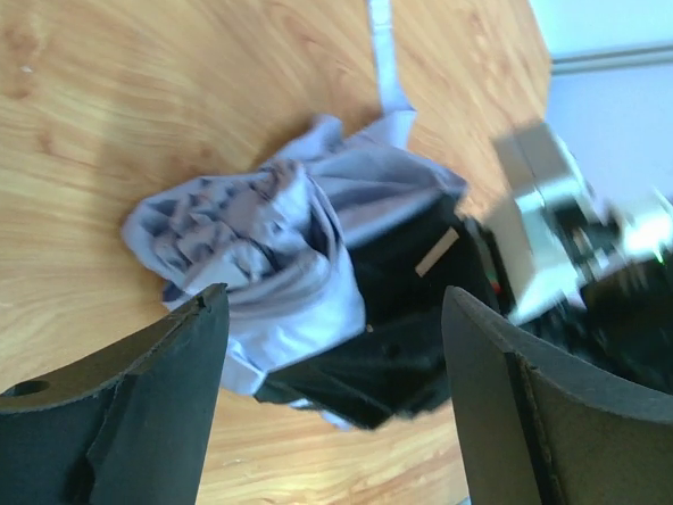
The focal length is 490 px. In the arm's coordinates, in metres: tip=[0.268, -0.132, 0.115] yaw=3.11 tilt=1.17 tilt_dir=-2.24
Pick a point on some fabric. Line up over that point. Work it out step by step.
Fabric: pixel (255, 231)
Spot straight below the gripper: (123, 265)
Gap right in the picture ~ 0.012 m
Gap up in the picture ~ 0.016 m
Picture right, in the arm's axes = (cos(yaw), sin(yaw)) = (cos(3.11), sin(3.11)) = (-1.000, 0.032)
Picture up, in the arm's axes = (-sin(yaw), cos(yaw)) = (-0.032, -1.000)
Move = gap right * picture right + gap up * picture up = 0.012 * (-1.000, 0.032) + 0.016 * (-0.032, -1.000) = (-0.013, -0.016) m
Goal = tip + move = (0.268, -0.132) + (-0.013, -0.016) = (0.255, -0.148) m
Distance to move = sqrt((-0.013)**2 + (-0.016)**2) = 0.021 m
Lined up to begin with (within 0.02 m)? 0.021 >= 0.02, so no
